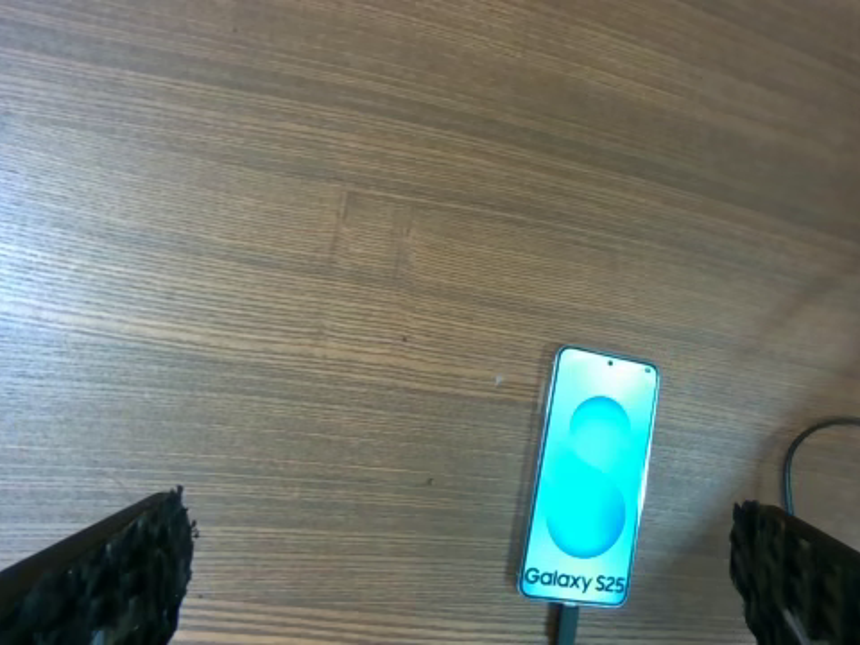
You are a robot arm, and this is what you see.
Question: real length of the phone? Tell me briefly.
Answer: Looks like 144 mm.

